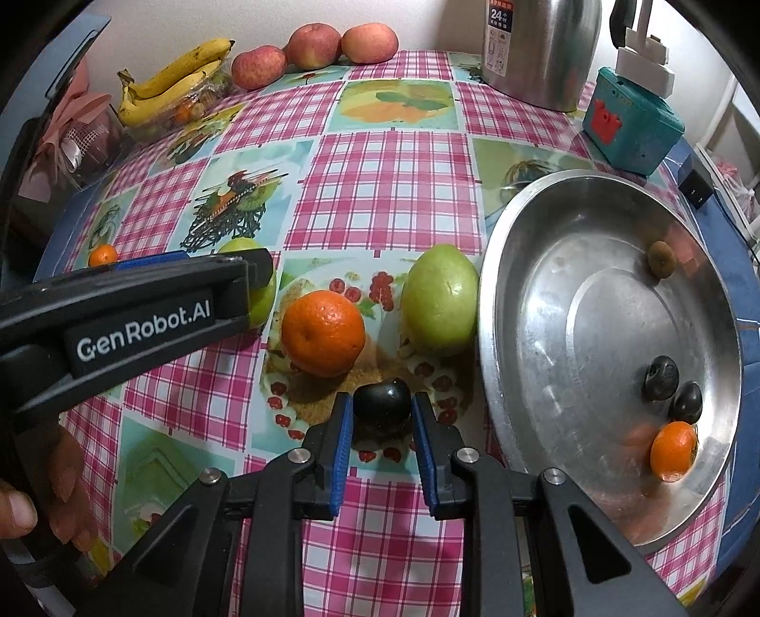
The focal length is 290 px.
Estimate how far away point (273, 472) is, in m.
0.068
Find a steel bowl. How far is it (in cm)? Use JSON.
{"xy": [576, 315], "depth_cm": 14.1}
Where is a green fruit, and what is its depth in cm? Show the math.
Position in the image: (439, 296)
Edge pixels: (401, 297), (477, 302)
Apparent size = √((477 - 401)² + (302 - 297)²) = 76 px
True size ≈ 3.2 cm
Depth = focal length · true size / apparent size = 290 · 3.2 / 76 = 12.2 cm
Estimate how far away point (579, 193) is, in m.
0.140
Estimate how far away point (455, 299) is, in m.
0.115
